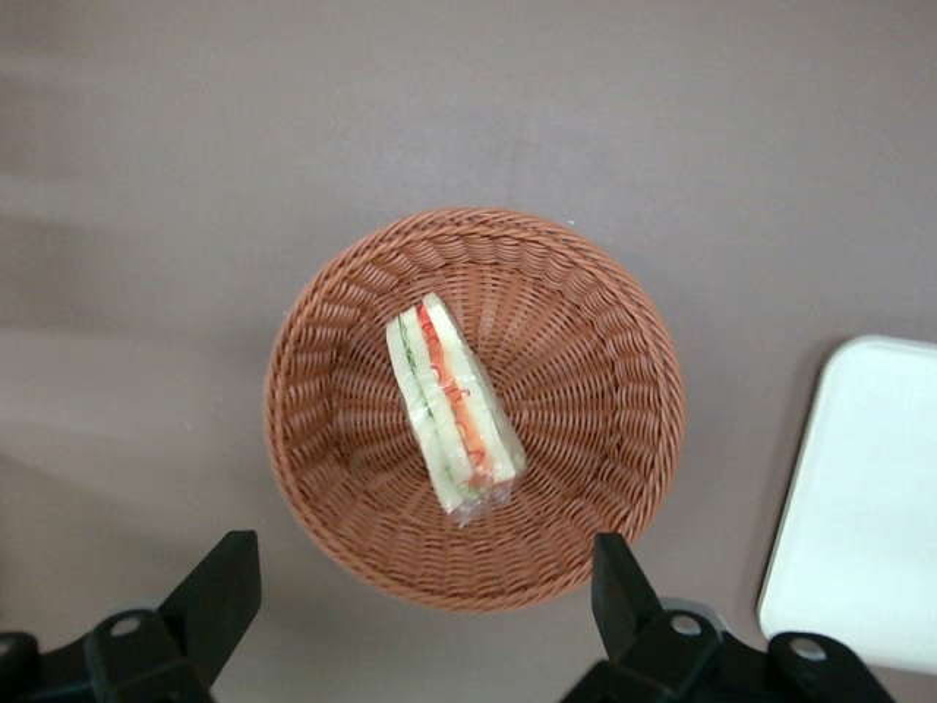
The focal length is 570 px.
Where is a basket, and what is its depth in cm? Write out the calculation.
Position in the image: (586, 324)
Edges: (265, 409), (682, 409)
Size in pixels = 682 − 265 = 417 px
Physical size ≈ 28.9 cm
Distance from the camera = focal length × physical size / size in pixels = 570 × 28.9 / 417 = 39.5 cm
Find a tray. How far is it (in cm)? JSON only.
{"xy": [865, 497], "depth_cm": 45.4}
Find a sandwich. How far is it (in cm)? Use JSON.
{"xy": [451, 409], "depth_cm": 35.1}
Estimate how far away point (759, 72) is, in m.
0.40
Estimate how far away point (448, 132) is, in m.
0.41
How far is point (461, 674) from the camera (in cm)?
49.2
